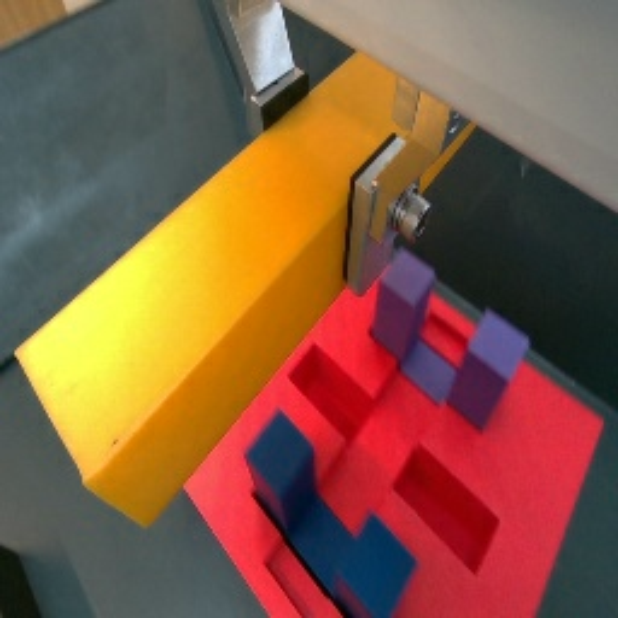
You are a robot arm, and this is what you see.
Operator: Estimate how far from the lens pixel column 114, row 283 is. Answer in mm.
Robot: Roughly 100 millimetres
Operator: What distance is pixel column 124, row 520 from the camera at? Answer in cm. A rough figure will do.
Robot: Roughly 31 centimetres
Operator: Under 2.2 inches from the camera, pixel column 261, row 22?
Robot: No
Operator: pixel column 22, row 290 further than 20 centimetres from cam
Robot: Yes
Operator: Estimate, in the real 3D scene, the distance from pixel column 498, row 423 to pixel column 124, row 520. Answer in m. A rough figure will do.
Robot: Roughly 0.30 metres
